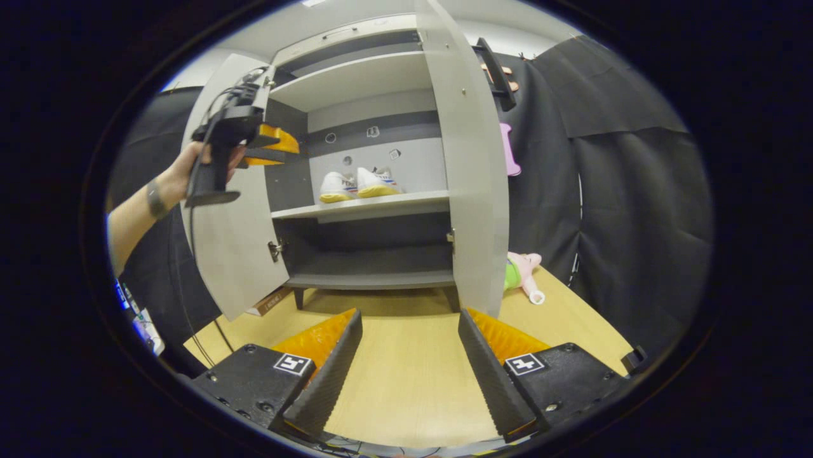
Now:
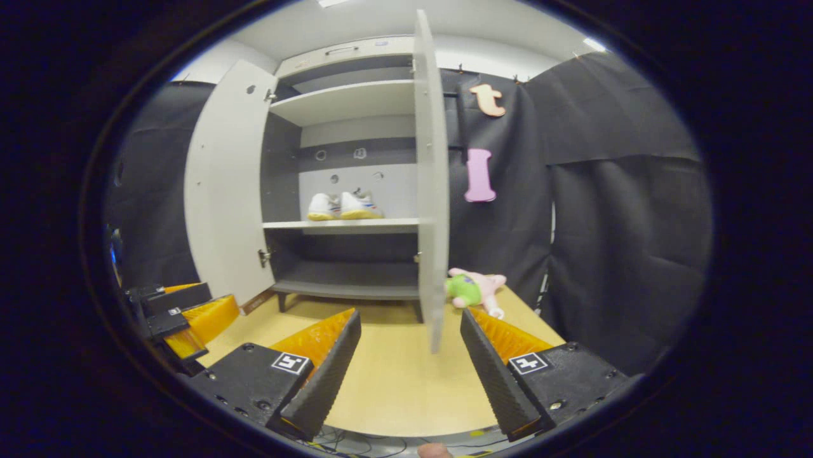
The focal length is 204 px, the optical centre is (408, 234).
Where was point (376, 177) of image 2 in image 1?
[392, 155]
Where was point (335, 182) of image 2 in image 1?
[348, 163]
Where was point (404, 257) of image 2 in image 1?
[433, 239]
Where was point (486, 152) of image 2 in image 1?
[506, 126]
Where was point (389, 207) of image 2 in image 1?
[410, 184]
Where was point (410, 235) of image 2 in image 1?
[437, 214]
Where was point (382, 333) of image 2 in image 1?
[410, 326]
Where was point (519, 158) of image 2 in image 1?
[539, 131]
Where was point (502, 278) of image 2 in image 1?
[537, 258]
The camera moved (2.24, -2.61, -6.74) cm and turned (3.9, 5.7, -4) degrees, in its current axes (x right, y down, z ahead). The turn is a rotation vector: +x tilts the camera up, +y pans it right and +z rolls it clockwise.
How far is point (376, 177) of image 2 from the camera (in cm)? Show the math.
Match in image 1: (392, 155)
Lens distortion: too large to triangulate
Estimated depth ≈ 73.8 cm
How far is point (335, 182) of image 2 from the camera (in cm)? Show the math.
Match in image 1: (348, 163)
Lens distortion: too large to triangulate
Estimated depth ≈ 74.3 cm
